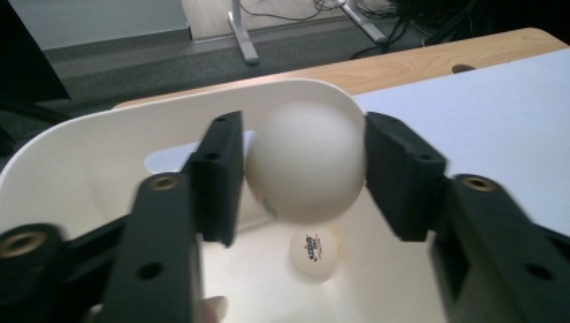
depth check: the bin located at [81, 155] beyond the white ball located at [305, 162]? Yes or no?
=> yes
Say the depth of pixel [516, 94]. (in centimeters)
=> 42.0 cm
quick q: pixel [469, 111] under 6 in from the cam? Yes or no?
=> no
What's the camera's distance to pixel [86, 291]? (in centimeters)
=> 6.7 cm
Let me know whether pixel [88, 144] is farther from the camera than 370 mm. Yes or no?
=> no
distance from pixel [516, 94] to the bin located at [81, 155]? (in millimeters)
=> 528 mm
